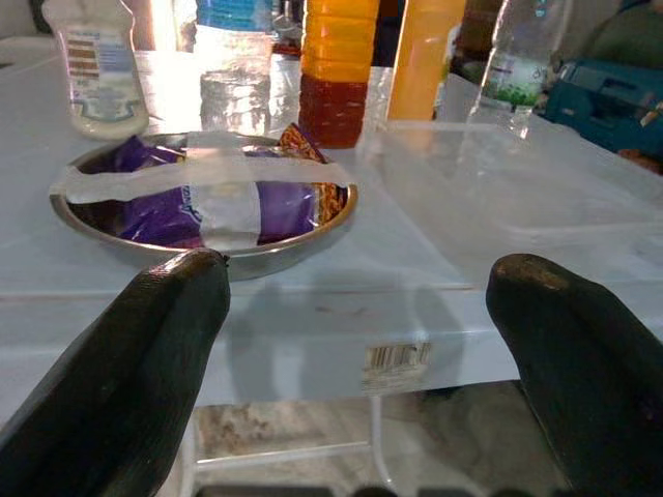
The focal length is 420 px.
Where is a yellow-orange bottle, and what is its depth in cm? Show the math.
Pixel: (339, 26)
Edge pixels: (302, 71), (369, 75)
Size in pixels = sqrt((369 - 302)^2 + (75 - 71)^2) = 67 px
Actual size: about 6.1 cm
Distance = focal length * actual size / size in pixels = 420 * 6.1 / 67 = 38.2 cm
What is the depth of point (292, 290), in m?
0.20
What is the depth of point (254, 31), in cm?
36.0
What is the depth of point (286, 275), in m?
0.21
